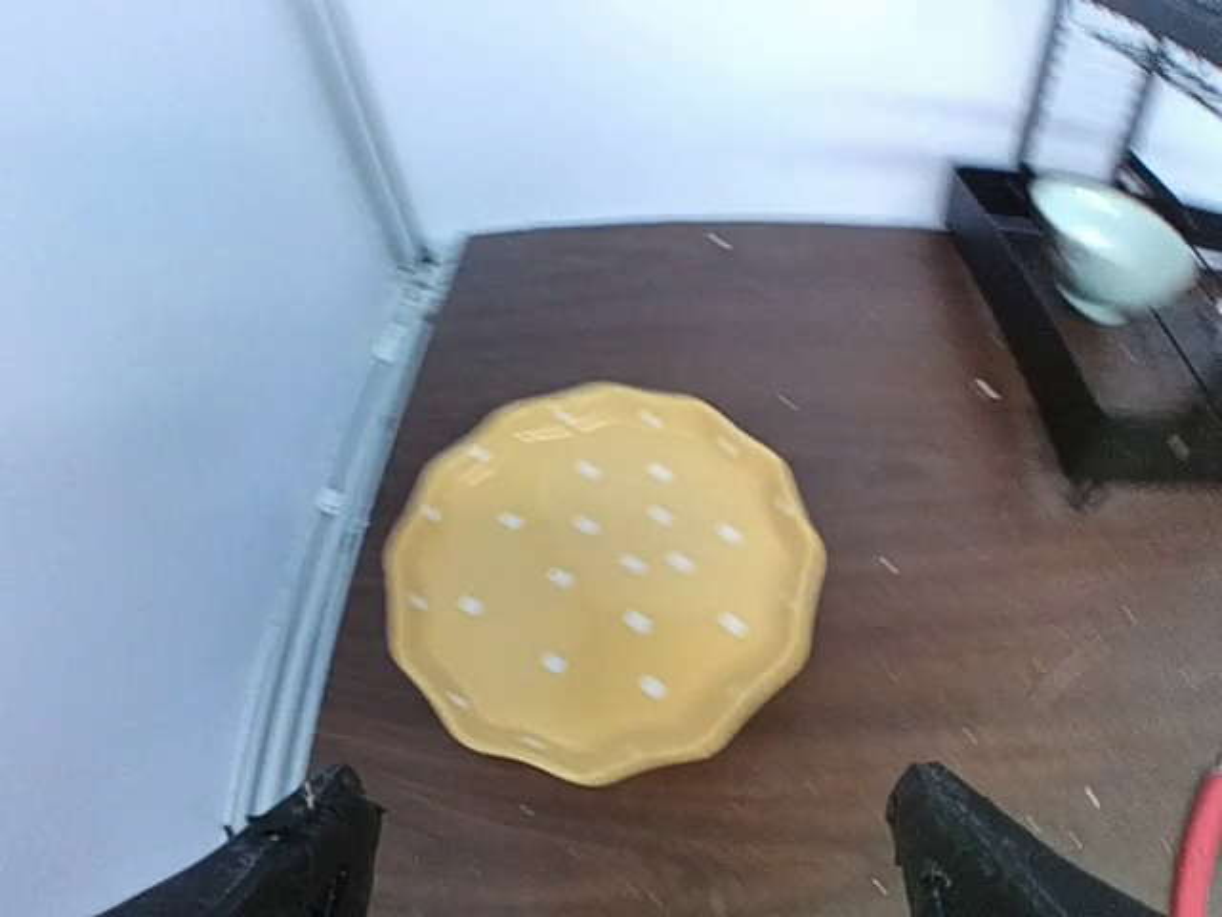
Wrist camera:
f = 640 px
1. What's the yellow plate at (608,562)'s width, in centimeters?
Looks like 19.3 centimeters.
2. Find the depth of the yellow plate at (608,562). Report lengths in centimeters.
Around 29.6 centimeters.
